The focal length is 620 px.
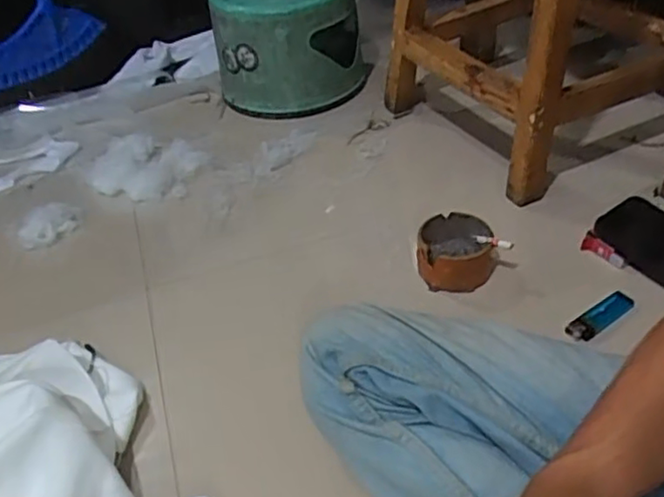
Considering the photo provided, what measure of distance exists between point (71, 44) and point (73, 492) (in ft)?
3.613

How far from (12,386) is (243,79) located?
0.641 metres

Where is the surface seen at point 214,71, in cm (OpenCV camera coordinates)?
(-22.6, -34.1, 119.5)

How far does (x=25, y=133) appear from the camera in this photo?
109.3 centimetres

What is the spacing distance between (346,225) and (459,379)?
0.375 m

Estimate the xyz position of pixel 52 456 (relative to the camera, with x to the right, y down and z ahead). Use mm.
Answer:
(-224, 167, 491)

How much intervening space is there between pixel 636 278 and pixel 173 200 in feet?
1.961

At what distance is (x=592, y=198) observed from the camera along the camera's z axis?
0.815m

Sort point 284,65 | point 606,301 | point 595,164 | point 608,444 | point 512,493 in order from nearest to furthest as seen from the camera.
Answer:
point 608,444 → point 512,493 → point 606,301 → point 595,164 → point 284,65

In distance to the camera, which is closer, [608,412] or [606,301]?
[608,412]

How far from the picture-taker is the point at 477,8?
3.399ft

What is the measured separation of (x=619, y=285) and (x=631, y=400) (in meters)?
0.338

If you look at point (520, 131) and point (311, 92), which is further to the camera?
point (311, 92)

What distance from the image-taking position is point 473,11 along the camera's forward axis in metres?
1.028

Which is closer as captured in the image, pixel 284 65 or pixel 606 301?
pixel 606 301

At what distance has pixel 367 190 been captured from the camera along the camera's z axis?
2.780 ft

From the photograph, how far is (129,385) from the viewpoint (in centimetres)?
60.8

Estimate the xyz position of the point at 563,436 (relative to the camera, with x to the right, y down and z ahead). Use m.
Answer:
(0.163, 0.133, 0.436)

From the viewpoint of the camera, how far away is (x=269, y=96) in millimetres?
1004

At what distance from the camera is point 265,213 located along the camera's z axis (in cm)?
82.9

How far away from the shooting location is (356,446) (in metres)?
0.482

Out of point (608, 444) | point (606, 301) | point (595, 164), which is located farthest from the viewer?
point (595, 164)

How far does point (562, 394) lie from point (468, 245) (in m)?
0.305
